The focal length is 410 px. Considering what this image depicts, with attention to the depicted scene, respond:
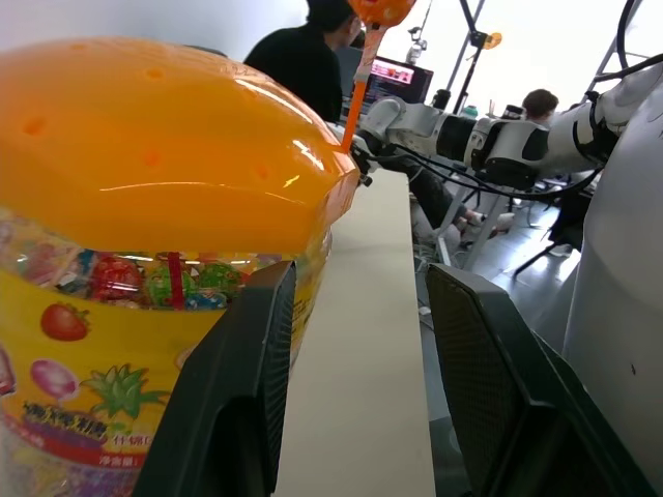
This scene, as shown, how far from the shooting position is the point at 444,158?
0.53m

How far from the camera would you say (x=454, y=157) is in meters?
0.51

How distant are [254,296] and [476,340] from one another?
41 millimetres

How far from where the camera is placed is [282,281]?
83 millimetres

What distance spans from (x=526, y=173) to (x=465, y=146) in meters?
0.08

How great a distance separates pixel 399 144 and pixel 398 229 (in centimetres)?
12.0

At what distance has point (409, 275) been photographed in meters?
0.49

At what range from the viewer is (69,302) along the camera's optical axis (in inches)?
3.76

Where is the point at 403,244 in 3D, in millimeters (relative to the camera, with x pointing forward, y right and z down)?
(550, 96, -7)

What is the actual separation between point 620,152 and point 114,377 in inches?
14.77

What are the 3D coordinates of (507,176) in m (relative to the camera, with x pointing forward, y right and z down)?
(0.468, 0.202, -0.085)

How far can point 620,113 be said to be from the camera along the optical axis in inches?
14.39

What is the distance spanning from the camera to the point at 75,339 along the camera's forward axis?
10.1cm

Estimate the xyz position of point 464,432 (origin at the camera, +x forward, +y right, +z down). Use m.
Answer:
(0.076, 0.025, 0.034)

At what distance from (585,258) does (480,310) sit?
32.6 centimetres

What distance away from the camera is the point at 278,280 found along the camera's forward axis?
0.269 ft

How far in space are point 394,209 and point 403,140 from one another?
0.466 feet

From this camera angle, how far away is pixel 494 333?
0.223 ft
